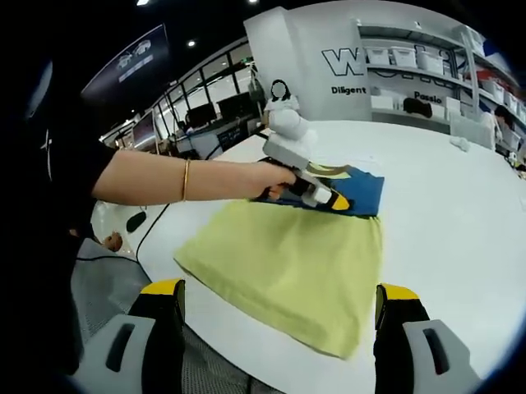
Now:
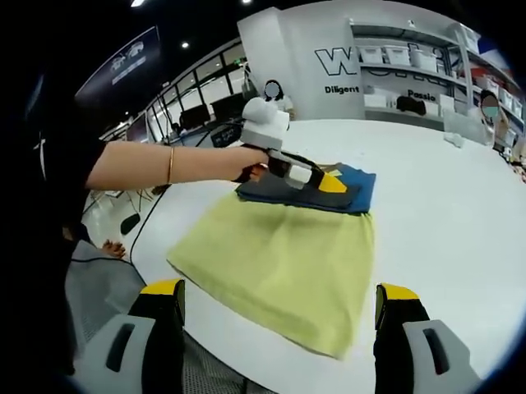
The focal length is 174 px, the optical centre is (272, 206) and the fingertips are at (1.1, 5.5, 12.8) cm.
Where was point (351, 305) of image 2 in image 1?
[359, 307]
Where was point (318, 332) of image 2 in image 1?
[327, 334]
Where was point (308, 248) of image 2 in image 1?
[318, 251]
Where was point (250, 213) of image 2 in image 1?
[261, 215]
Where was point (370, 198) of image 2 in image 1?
[378, 201]
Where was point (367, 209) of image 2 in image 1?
[375, 213]
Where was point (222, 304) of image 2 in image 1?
[231, 305]
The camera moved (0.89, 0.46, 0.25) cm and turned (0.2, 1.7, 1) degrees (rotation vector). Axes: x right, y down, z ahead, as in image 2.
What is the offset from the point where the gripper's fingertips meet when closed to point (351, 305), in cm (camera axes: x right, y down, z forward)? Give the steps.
Match in image 1: (359, 307)
Lens distortion: too large to triangulate
Depth ~ 16.8 cm
Right of the camera ~ 9.4 cm
Down from the camera ~ 11.9 cm
From the fingertips = (right, down, depth) - fingertips = (9.4, 11.9, 16.8) - (1.1, 5.5, 12.8) = (8.3, 6.4, 4.0) cm
Would closing now pinch that exact spot? no
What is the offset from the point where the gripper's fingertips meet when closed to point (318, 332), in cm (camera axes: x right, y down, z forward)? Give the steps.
Match in image 1: (327, 334)
Lens distortion: too large to triangulate
Depth ~ 15.3 cm
Right of the camera ~ 5.1 cm
Down from the camera ~ 14.2 cm
From the fingertips = (right, down, depth) - fingertips = (5.1, 14.2, 15.3) - (1.1, 5.5, 12.8) = (4.0, 8.7, 2.5) cm
Would closing now pinch that exact spot? no
